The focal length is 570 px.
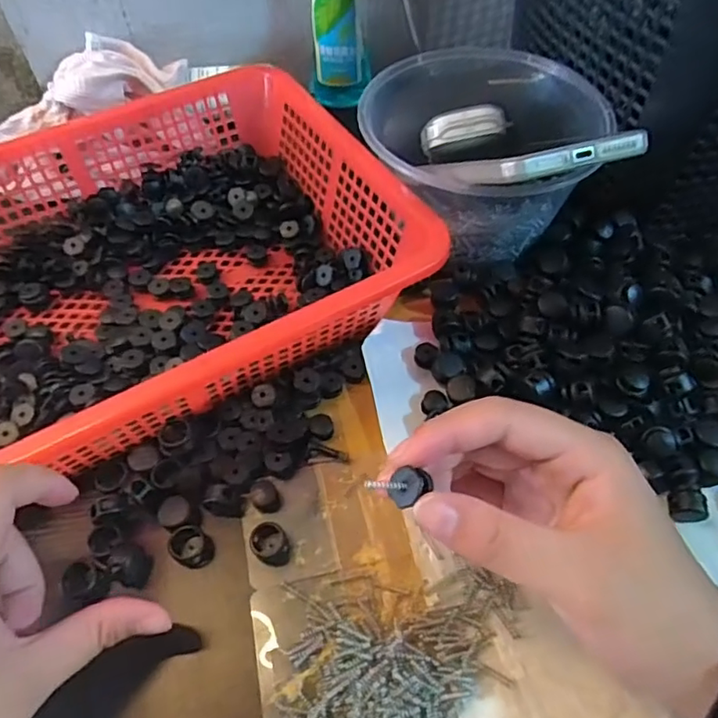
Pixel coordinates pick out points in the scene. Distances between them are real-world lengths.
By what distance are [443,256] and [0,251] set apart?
0.287 metres

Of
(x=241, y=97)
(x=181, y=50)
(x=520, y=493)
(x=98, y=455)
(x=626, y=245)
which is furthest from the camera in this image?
(x=181, y=50)

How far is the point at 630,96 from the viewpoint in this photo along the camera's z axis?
32.8cm

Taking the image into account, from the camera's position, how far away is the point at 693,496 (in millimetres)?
272

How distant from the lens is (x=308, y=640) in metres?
0.251

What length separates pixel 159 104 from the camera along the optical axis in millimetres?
379

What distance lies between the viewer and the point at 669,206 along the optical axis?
360 mm

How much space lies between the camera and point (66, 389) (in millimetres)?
305

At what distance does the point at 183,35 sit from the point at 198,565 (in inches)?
16.01

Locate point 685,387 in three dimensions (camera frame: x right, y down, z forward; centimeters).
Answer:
(16.7, 1.5, 29.3)

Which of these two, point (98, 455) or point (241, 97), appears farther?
point (241, 97)

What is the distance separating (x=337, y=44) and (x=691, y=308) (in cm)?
32.6

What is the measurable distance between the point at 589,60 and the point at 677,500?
25.8 cm

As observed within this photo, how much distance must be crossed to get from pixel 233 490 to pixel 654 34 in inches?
12.47

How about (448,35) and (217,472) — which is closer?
(217,472)

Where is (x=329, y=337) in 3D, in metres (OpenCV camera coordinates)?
(-0.016, -0.012, 0.317)

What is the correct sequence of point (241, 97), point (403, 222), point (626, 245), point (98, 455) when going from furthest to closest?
point (241, 97) > point (626, 245) > point (403, 222) > point (98, 455)

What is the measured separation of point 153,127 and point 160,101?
0.017 m

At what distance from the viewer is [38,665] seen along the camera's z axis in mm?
206

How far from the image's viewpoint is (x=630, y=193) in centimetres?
37.1

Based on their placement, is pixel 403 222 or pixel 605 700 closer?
pixel 605 700

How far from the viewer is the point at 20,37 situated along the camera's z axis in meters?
0.435

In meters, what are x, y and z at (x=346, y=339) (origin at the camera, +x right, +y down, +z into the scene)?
(-0.007, -0.011, 0.333)
